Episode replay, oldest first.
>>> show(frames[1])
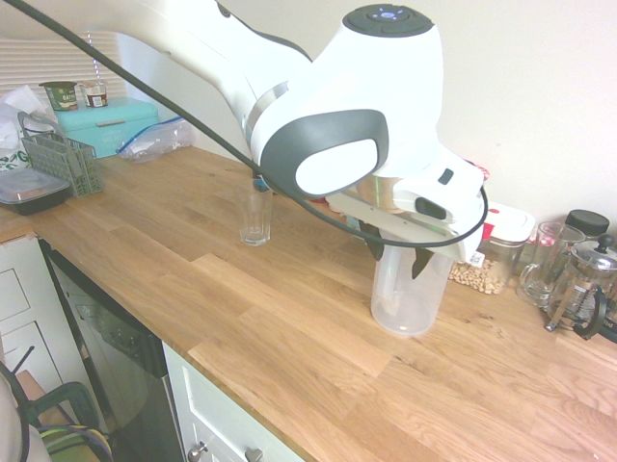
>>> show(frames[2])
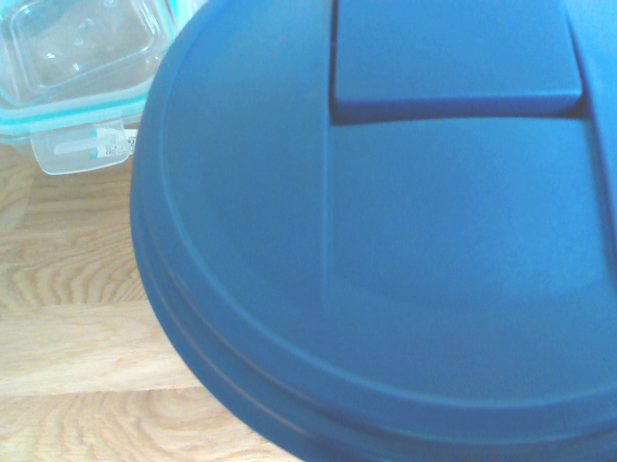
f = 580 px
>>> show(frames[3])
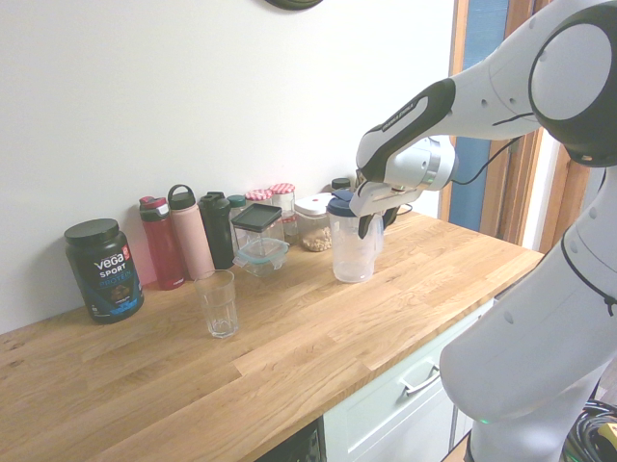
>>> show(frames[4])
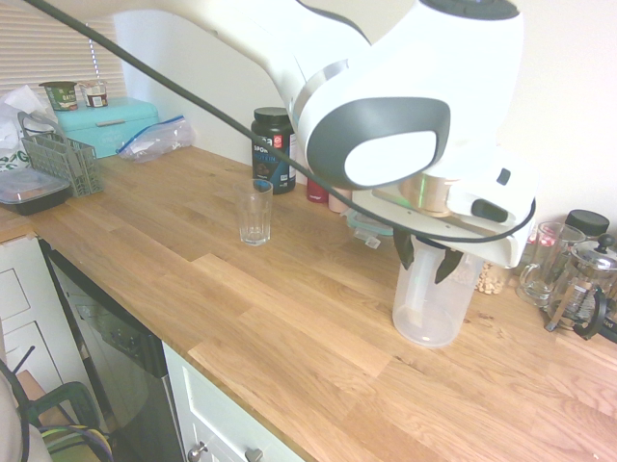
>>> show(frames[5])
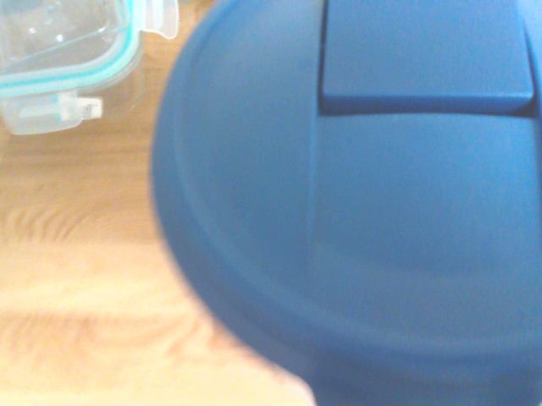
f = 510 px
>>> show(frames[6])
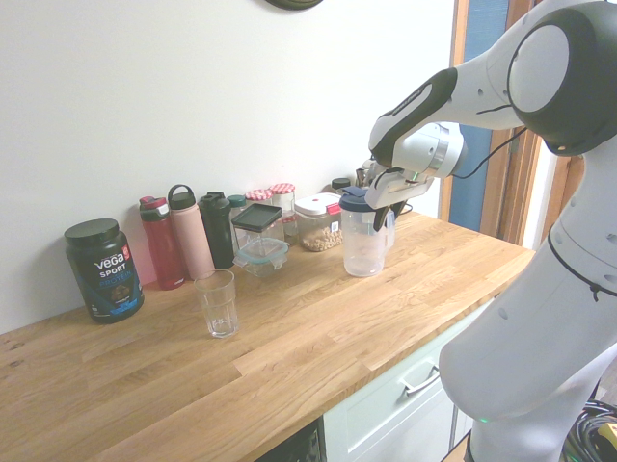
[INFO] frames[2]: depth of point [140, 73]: 32.5 cm
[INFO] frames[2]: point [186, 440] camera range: 29.1 cm
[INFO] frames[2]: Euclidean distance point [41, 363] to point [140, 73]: 16.6 cm
